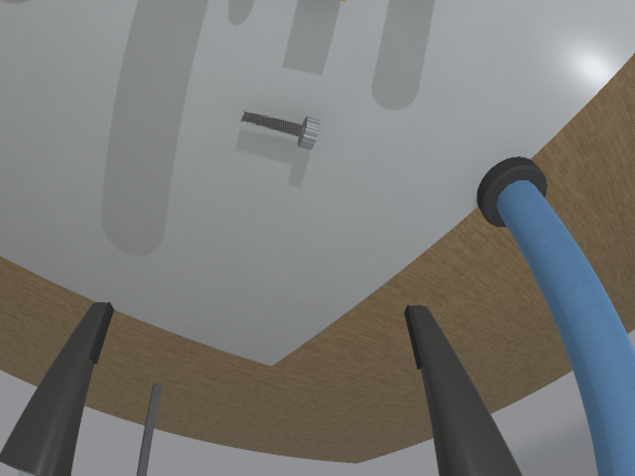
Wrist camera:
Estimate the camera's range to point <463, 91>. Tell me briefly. 11.8 inches.
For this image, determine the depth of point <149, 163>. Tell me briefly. It's about 13.1 inches away.
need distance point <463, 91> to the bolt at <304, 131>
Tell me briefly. They're about 6.2 inches apart.
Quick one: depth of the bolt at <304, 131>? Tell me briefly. Its depth is about 11.9 inches.
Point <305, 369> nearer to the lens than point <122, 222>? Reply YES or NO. NO
